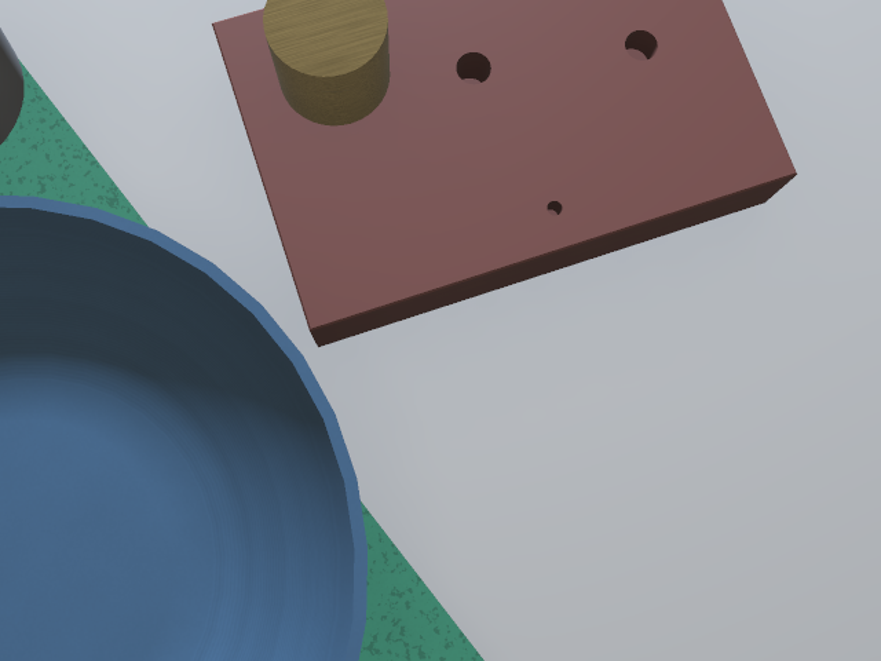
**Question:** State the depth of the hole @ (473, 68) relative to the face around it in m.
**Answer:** Roughly 0.015 meters

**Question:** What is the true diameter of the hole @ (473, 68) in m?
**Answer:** Roughly 0.009 meters

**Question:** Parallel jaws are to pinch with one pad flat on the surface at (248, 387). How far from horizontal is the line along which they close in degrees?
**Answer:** Roughly 49 degrees

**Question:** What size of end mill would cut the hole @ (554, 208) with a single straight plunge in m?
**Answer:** Roughly 0.004 meters

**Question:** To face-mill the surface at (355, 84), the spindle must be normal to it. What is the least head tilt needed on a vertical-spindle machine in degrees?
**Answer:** Roughly 90 degrees

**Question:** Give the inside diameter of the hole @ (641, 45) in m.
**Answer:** Roughly 0.009 meters

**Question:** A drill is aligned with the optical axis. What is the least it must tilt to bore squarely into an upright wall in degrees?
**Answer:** Roughly 78 degrees

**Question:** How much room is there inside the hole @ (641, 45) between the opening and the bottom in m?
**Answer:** Roughly 0.010 meters

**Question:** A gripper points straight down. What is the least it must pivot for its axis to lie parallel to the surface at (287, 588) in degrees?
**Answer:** Roughly 51 degrees

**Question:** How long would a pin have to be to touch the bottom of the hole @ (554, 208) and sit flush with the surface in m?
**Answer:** Roughly 0.007 meters

